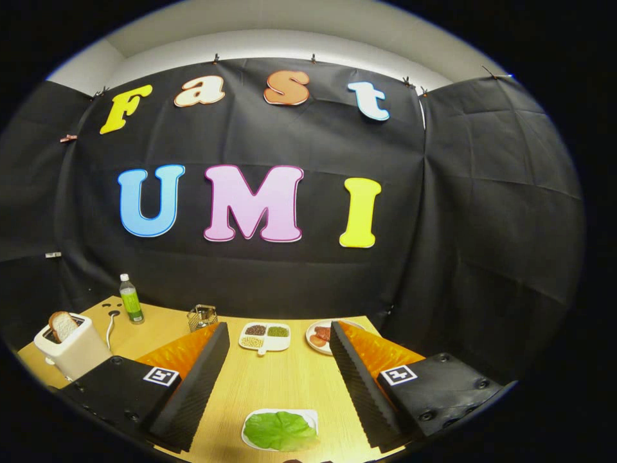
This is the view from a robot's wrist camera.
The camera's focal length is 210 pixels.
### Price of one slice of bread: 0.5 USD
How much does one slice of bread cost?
0.5 USD

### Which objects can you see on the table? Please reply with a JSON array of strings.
["white toaster with bread", "bottle with green label", "small glass container", "divided white dish with food", "round plate with food", "white tray with green leaves"]

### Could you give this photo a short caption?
Robot gripper over a tabletop food setup

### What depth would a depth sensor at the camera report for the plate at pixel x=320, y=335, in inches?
Approximately 22.8 inches

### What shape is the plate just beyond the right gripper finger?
Round

